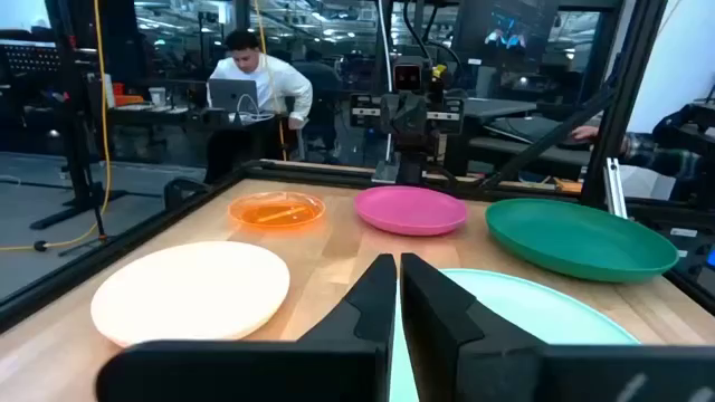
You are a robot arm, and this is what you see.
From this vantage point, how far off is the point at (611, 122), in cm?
66
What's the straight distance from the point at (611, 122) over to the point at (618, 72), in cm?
9
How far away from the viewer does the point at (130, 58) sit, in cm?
335
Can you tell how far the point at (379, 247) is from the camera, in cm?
52
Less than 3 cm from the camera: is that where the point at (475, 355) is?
No
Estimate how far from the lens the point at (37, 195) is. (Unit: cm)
267
